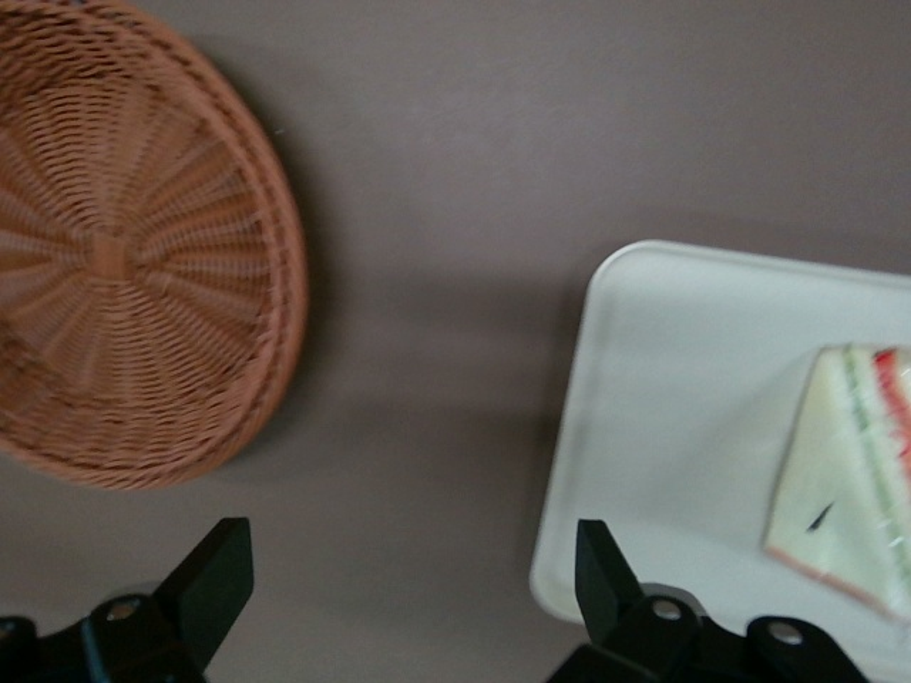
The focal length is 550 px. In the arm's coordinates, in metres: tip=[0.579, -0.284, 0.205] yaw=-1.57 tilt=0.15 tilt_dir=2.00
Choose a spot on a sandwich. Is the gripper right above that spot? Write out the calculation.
Sandwich: pixel (856, 470)
Where the gripper would land: (482, 358)
Offset right in the image ≈ 0.229 m
Offset up in the image ≈ -0.063 m
Image right, in the arm's axes = (cos(yaw), sin(yaw)) = (cos(-1.57), sin(-1.57)) = (0.001, -1.000)
Image up, in the arm's axes = (-sin(yaw), cos(yaw)) = (1.000, 0.001)
Move = offset right * image right + offset up * image up = 0.229 * (0.001, -1.000) + (-0.063) * (1.000, 0.001) = (-0.063, -0.229) m
Target = tip + move = (0.579, -0.284) + (-0.063, -0.229) = (0.516, -0.513) m
Distance to move = sqrt((-0.063)^2 + (-0.229)^2) = 0.238 m
Lined up (within 0.02 m)? 0.238 >= 0.02, so no
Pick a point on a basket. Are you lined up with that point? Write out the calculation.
Basket: pixel (128, 256)
Where the gripper would land: (482, 358)
Offset right in the image ≈ -0.232 m
Offset up in the image ≈ 0.068 m
Image right, in the arm's axes = (cos(yaw), sin(yaw)) = (cos(-1.57), sin(-1.57)) = (0.001, -1.000)
Image up, in the arm's axes = (-sin(yaw), cos(yaw)) = (1.000, 0.001)
Move = offset right * image right + offset up * image up = -0.232 * (0.001, -1.000) + 0.068 * (1.000, 0.001) = (0.068, 0.232) m
Target = tip + move = (0.579, -0.284) + (0.068, 0.232) = (0.647, -0.052) m
Distance to move = sqrt(0.068^2 + 0.232^2) = 0.242 m
Lined up (within 0.02 m)? 0.242 >= 0.02, so no
